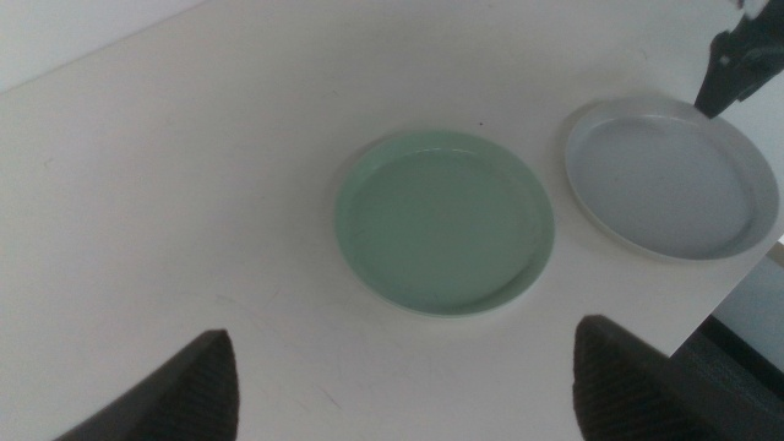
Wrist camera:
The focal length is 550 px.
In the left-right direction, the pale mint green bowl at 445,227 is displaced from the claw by 4.1 centimetres right.
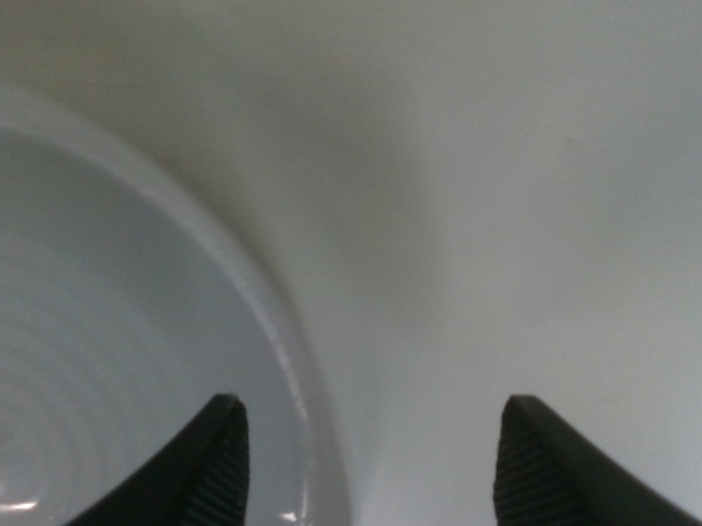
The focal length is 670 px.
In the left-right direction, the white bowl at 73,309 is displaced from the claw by 5.6 centimetres left.
